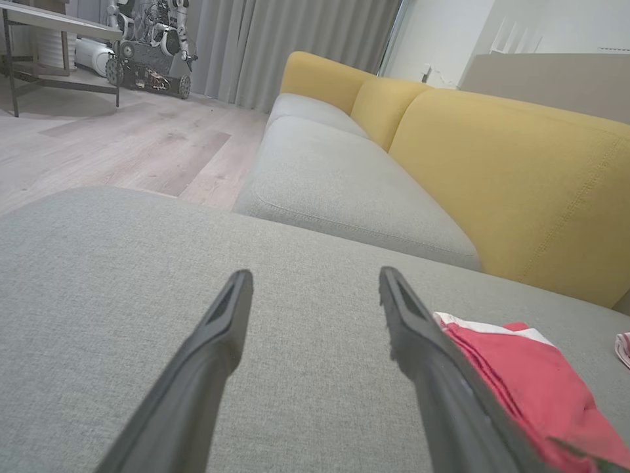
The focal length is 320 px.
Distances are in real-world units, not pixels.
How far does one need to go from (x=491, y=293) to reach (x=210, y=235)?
0.39m

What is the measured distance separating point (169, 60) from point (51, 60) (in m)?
0.91

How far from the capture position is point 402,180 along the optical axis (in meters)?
0.99

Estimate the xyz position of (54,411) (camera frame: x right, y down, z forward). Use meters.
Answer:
(-0.151, 0.101, 0.175)

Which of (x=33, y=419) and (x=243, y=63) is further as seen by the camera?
(x=243, y=63)

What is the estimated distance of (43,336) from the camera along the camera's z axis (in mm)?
212

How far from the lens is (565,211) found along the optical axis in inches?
24.50

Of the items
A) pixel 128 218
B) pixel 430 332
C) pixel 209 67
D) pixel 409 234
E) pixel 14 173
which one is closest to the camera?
pixel 430 332

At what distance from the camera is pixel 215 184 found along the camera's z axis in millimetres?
1479

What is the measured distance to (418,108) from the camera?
56.09 inches

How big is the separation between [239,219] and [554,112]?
0.81 metres

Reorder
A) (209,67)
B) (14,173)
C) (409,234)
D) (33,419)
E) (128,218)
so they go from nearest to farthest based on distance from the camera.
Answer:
(33,419)
(128,218)
(409,234)
(14,173)
(209,67)

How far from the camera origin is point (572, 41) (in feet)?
4.57

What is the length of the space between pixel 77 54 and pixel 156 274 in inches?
141.10

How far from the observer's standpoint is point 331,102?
2746 mm

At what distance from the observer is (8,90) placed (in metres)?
1.81

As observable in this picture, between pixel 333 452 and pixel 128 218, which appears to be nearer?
pixel 333 452

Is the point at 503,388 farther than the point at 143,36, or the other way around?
the point at 143,36

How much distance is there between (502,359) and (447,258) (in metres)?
0.46

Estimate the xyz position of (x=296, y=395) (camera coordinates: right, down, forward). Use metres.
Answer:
(-0.013, 0.114, 0.225)

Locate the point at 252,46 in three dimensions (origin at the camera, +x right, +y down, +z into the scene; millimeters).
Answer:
(-646, -1950, 3350)

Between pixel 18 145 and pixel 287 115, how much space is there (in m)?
1.15

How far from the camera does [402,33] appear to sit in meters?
2.97
